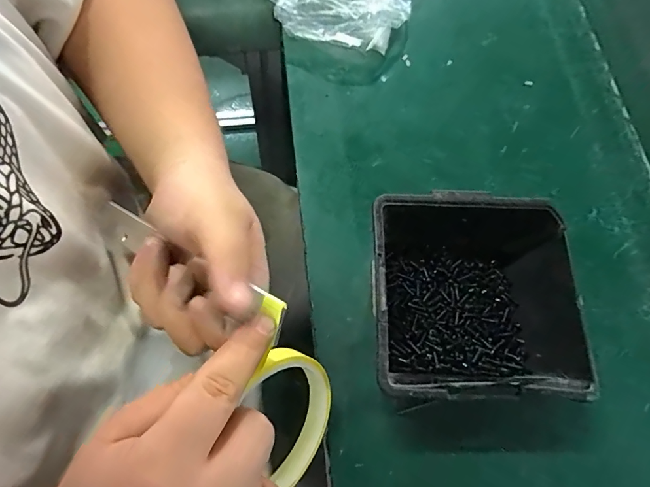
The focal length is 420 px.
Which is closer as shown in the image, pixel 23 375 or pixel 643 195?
pixel 23 375

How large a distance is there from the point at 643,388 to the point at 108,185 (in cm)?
38.8

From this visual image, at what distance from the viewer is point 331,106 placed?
0.358 metres

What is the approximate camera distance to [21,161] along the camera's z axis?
0.201 metres

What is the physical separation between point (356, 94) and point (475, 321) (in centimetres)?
20.9

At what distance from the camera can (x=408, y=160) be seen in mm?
347

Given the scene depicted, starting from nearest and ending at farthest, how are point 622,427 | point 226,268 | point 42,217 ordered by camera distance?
point 226,268, point 42,217, point 622,427

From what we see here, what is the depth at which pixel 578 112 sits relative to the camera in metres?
0.370

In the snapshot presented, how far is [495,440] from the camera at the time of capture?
0.285 m

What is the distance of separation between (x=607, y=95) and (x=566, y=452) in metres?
0.293

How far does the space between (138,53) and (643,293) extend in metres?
0.391

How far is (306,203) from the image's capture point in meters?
0.330

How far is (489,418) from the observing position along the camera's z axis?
286mm

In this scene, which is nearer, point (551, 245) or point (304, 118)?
point (551, 245)

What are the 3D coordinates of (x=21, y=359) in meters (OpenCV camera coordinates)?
(-0.152, 0.058, 0.198)

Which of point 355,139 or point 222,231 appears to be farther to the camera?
point 355,139

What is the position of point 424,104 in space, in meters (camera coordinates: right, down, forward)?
(0.084, -0.121, 0.367)

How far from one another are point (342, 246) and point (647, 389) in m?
0.224

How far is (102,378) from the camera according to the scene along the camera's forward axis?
23.6 centimetres

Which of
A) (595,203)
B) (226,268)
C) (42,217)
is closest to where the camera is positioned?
(226,268)

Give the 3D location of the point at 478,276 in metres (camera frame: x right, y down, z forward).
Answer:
(0.107, 0.023, 0.305)

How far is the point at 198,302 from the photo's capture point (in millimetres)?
208

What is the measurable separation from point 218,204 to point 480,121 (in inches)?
10.08
